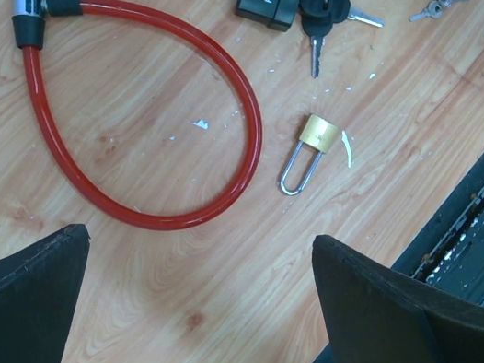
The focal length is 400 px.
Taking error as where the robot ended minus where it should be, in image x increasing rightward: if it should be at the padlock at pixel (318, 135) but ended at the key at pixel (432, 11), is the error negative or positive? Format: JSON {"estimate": "positive"}
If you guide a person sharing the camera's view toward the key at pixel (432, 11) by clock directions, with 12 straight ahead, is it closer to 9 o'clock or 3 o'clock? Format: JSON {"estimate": "3 o'clock"}
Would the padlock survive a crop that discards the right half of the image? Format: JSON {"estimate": "no"}
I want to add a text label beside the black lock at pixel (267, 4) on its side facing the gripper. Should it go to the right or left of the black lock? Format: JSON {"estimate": "left"}
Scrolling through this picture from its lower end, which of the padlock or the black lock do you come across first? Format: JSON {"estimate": "the padlock"}
